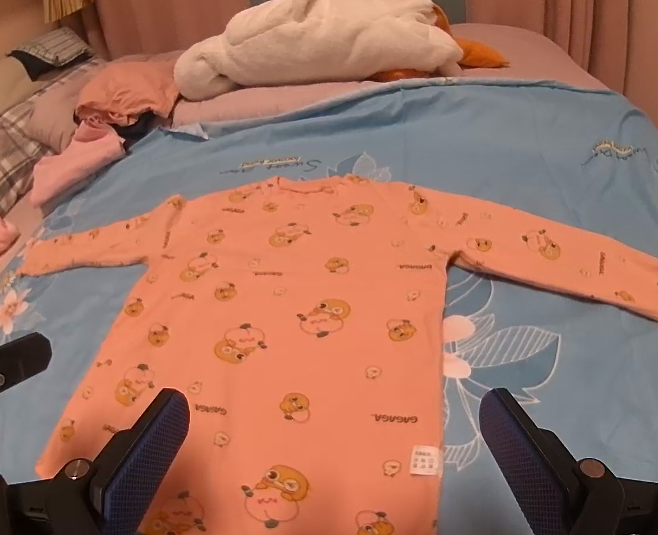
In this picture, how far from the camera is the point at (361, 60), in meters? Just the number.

0.631

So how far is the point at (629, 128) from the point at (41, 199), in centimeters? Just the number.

121.5

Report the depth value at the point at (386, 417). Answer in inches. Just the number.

10.0

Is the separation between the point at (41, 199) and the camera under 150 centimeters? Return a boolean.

True

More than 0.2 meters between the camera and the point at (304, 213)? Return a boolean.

True

